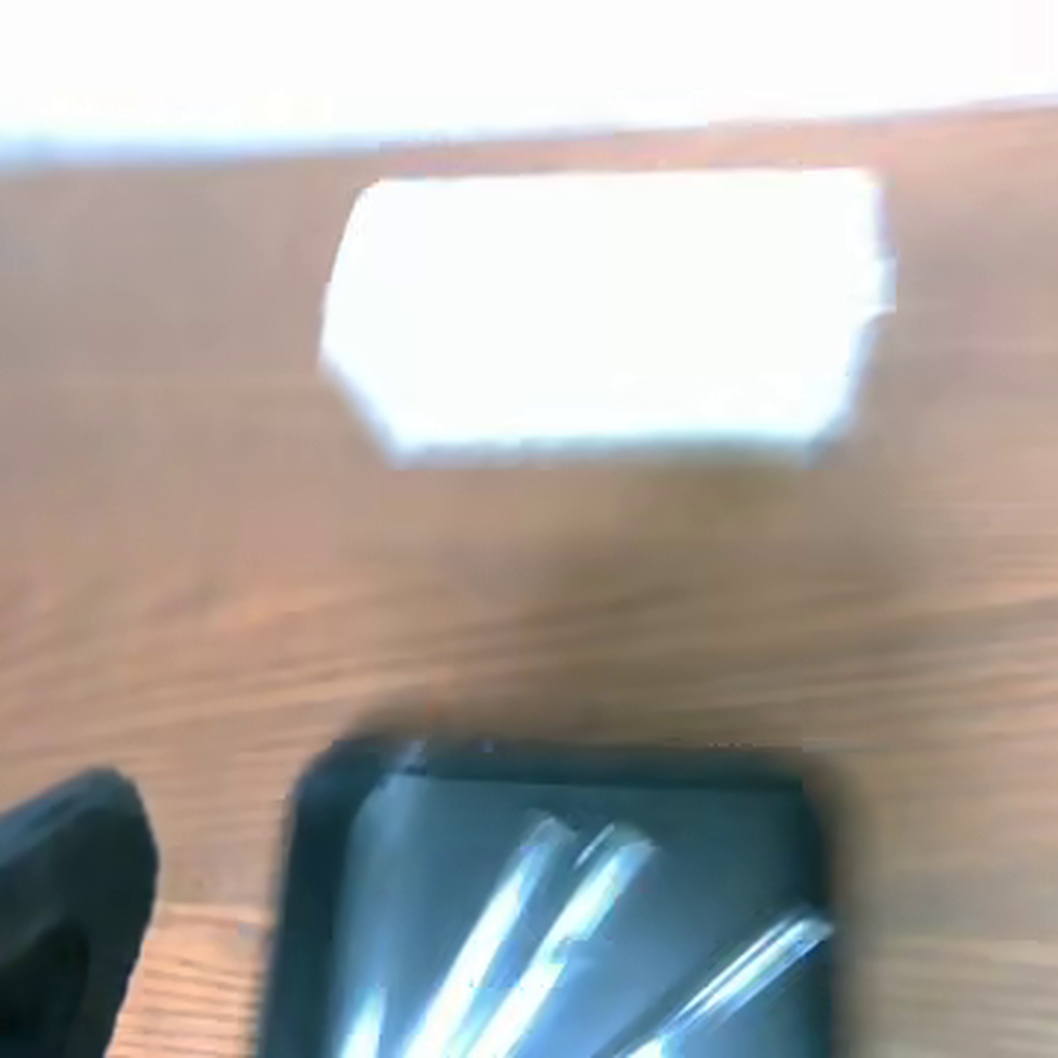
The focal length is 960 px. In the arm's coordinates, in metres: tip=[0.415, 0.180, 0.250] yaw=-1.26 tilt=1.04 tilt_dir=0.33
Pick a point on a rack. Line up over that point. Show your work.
Rack: pixel (601, 307)
Going straight down, the gripper lands at: (705, 939)
Offset right in the picture ≈ -0.031 m
Offset up in the picture ≈ 0.199 m
Picture right, in the arm's axes = (cos(yaw), sin(yaw)) = (cos(-1.26), sin(-1.26)) = (0.306, -0.952)
Picture up, in the arm's axes = (-sin(yaw), cos(yaw)) = (0.952, 0.306)
Move = offset right * picture right + offset up * picture up = -0.031 * (0.306, -0.952) + 0.199 * (0.952, 0.306) = (0.180, 0.090) m
Target = tip + move = (0.415, 0.180) + (0.180, 0.090) = (0.595, 0.270) m
Length of the move = sqrt(0.180^2 + 0.090^2) = 0.201 m
Lined up to begin with (within 0.02 m)? 0.201 >= 0.02, so no
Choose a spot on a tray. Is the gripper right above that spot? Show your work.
Tray: pixel (312, 886)
Going straight down, the gripper lands at: (705, 939)
Offset right in the picture ≈ -0.143 m
Offset up in the picture ≈ 0.015 m
Picture right, in the arm's axes = (cos(yaw), sin(yaw)) = (cos(-1.26), sin(-1.26)) = (0.306, -0.952)
Picture up, in the arm's axes = (-sin(yaw), cos(yaw)) = (0.952, 0.306)
Move = offset right * picture right + offset up * picture up = -0.143 * (0.306, -0.952) + 0.015 * (0.952, 0.306) = (-0.029, 0.141) m
Target = tip + move = (0.415, 0.180) + (-0.029, 0.141) = (0.386, 0.321) m
Length of the move = sqrt((-0.029)^2 + 0.141^2) = 0.144 m
Lined up (within 0.02 m)? 0.144 >= 0.02, so no
